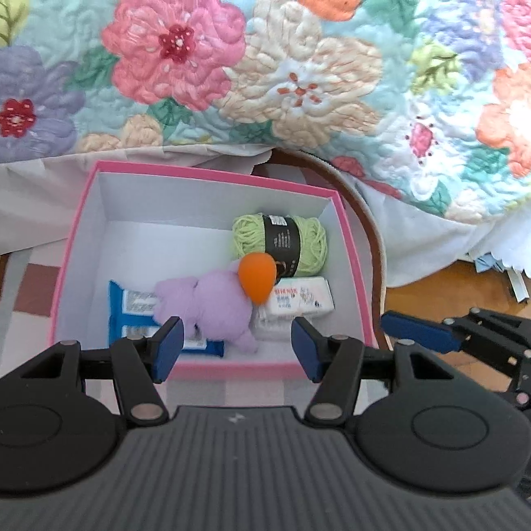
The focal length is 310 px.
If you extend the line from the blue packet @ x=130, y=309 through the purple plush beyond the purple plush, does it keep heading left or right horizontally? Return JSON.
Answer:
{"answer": "right"}
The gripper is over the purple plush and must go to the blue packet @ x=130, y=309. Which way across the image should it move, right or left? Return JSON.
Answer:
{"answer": "left"}
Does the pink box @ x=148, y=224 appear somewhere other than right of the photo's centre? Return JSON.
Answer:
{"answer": "yes"}
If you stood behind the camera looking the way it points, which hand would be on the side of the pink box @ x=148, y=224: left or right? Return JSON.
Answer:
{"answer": "left"}
